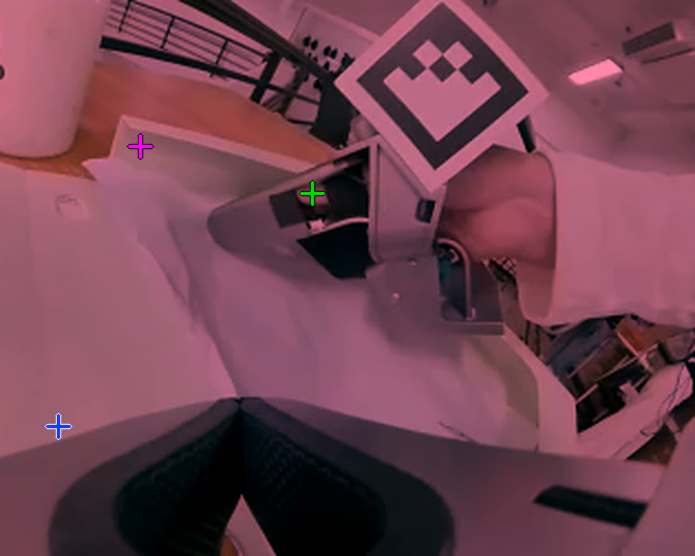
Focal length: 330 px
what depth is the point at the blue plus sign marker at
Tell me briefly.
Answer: I'd say 8.2 cm.
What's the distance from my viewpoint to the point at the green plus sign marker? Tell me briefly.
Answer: The camera is 17.6 cm from the point at the green plus sign marker.
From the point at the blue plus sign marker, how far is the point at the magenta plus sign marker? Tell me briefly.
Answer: Around 18.7 cm, point to point.
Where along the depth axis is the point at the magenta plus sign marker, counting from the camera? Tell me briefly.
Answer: Roughly 18.7 cm.
